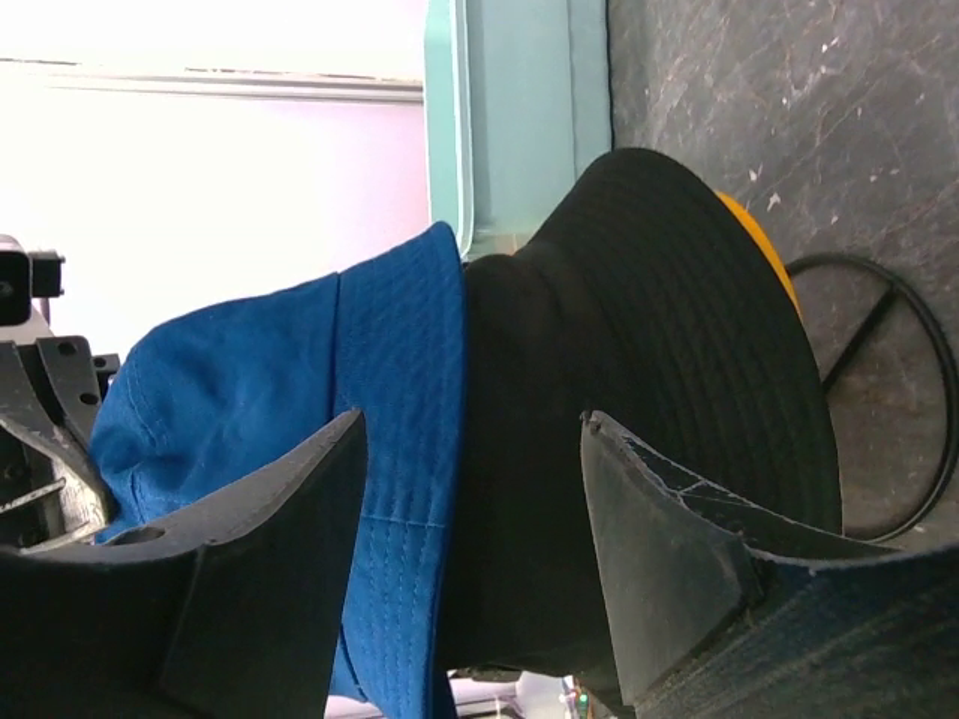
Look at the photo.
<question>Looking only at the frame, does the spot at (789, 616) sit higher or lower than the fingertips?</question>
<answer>lower</answer>
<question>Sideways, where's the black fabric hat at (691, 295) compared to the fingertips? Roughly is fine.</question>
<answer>7cm right</answer>
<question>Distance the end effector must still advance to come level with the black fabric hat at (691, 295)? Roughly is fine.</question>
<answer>6cm</answer>
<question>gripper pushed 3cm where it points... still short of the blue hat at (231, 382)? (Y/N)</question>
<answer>Y</answer>
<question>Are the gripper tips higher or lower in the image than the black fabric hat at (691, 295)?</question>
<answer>lower</answer>
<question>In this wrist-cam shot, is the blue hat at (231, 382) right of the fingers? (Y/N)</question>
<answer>N</answer>
